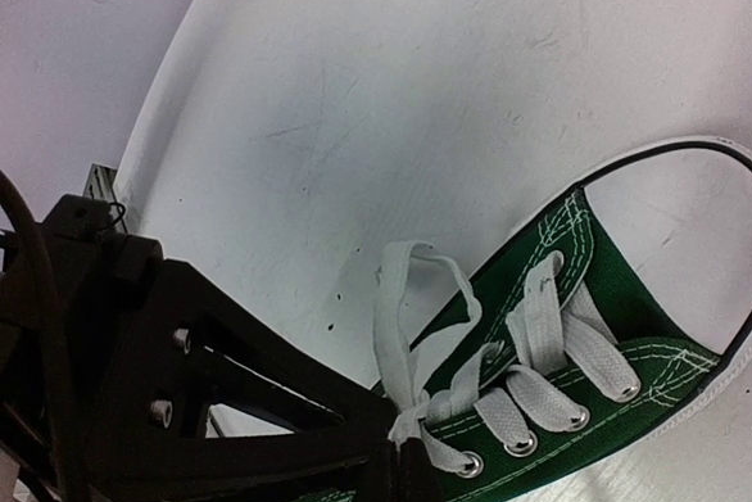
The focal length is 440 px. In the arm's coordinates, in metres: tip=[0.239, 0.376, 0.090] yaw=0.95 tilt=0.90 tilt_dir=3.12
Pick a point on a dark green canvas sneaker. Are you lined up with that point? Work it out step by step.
Dark green canvas sneaker: pixel (637, 293)
Where the gripper would land if lowered straight down: (411, 451)
Offset right in the picture ≈ 0.047 m
Offset up in the picture ≈ 0.036 m
Picture right, in the arm's axes = (cos(yaw), sin(yaw)) = (cos(0.95), sin(0.95)) = (0.582, 0.813)
Picture up, in the arm's axes = (-sin(yaw), cos(yaw)) = (-0.813, 0.582)
Move = offset right × picture right + offset up × picture up = 0.047 × (0.582, 0.813) + 0.036 × (-0.813, 0.582) = (-0.002, 0.059) m
Goal = tip + move = (0.239, 0.376) + (-0.002, 0.059) = (0.237, 0.435) m
Distance to move = √((-0.002)² + 0.059²) = 0.059 m
Lined up (within 0.02 m)? 0.059 ≥ 0.02, so no
